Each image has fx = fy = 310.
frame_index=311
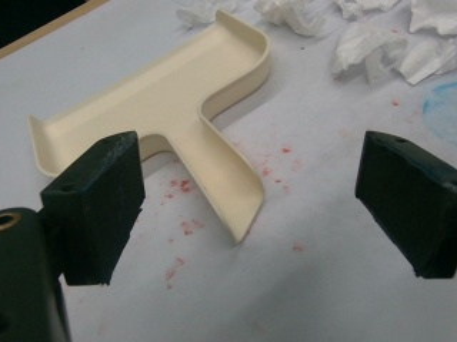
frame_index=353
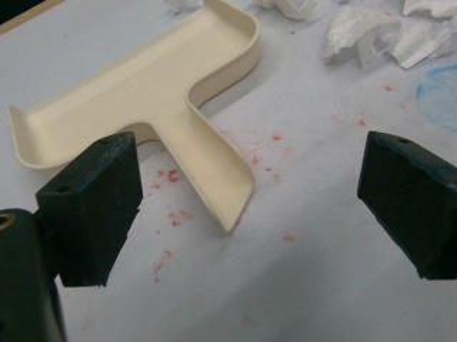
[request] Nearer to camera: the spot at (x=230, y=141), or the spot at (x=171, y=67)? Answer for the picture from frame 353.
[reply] the spot at (x=230, y=141)
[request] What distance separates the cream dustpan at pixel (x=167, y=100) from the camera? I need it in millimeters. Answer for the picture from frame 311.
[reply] 225 mm
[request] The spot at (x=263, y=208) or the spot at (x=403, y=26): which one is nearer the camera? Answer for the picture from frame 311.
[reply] the spot at (x=263, y=208)
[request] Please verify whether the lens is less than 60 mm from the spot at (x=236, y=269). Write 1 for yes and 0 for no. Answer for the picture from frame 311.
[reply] 0
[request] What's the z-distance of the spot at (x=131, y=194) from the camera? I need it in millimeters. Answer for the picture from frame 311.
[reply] 97 mm
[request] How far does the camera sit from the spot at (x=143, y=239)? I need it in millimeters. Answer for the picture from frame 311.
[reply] 162 mm
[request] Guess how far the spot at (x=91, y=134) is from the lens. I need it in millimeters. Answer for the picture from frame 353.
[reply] 204 mm
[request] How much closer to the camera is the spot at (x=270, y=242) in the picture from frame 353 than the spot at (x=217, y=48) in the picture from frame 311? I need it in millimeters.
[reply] 116 mm
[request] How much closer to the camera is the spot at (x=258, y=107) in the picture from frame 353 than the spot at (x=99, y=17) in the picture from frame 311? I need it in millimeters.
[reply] 169 mm
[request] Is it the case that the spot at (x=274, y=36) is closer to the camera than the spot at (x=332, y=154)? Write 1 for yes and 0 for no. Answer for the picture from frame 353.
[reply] 0
